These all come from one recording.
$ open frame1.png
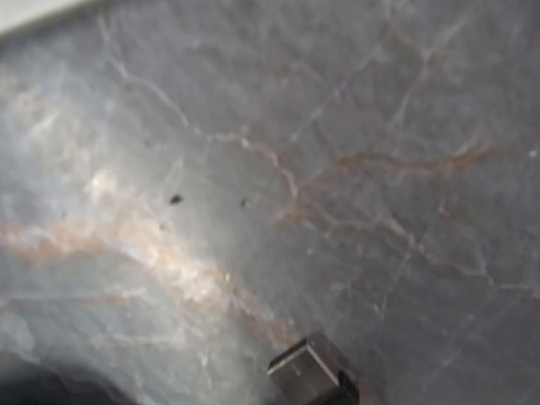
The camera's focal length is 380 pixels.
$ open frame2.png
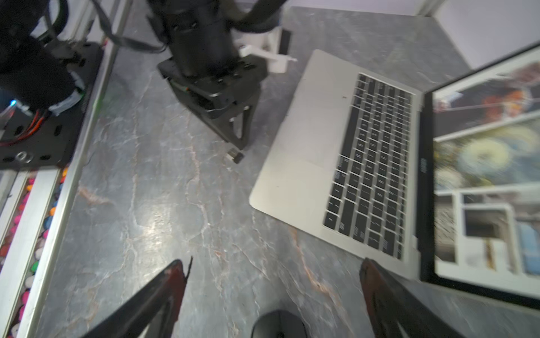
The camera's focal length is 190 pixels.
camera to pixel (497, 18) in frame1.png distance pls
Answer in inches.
It's 2.5 inches away.
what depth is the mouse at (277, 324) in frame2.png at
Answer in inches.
The depth is 7.0 inches.
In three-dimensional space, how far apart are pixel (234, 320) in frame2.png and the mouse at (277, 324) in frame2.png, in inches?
That's roughly 1.7 inches.
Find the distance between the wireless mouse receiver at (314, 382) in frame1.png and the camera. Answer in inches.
Roughly 3.4 inches.
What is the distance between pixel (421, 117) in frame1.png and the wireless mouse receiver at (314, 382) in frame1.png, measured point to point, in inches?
Straight line: 2.3 inches.
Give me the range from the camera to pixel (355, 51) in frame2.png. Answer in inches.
The depth is 15.2 inches.
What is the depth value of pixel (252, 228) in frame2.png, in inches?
The depth is 8.8 inches.
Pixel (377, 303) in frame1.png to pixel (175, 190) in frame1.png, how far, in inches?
About 1.9 inches, straight-line.
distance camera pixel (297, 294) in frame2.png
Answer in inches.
Approximately 8.0 inches.
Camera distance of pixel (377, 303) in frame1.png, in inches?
I'd say 3.2 inches.
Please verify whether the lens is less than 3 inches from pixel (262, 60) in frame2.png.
no
